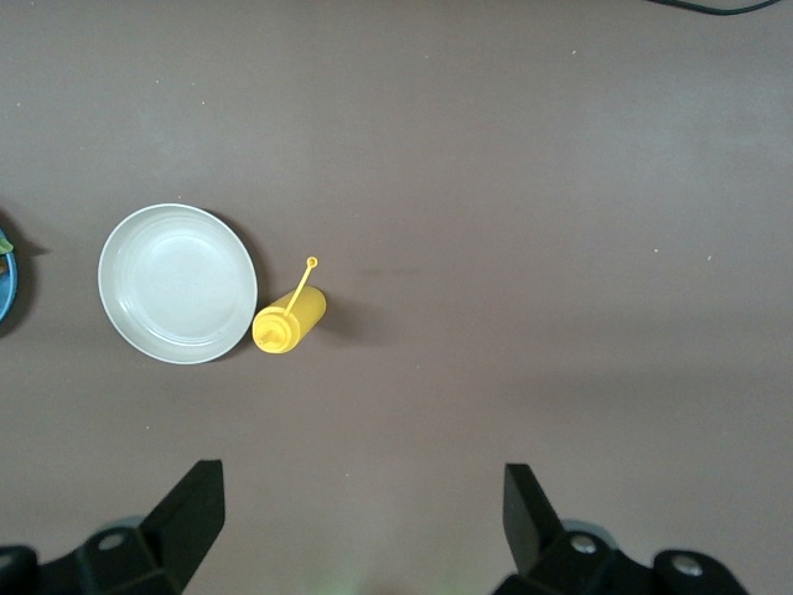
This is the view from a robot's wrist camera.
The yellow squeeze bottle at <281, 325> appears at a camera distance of 0.452 meters.
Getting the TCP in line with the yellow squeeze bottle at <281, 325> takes 0.097 meters to the left and 0.002 meters up.
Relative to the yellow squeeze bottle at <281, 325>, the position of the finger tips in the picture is lower.
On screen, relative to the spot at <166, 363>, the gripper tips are lower.
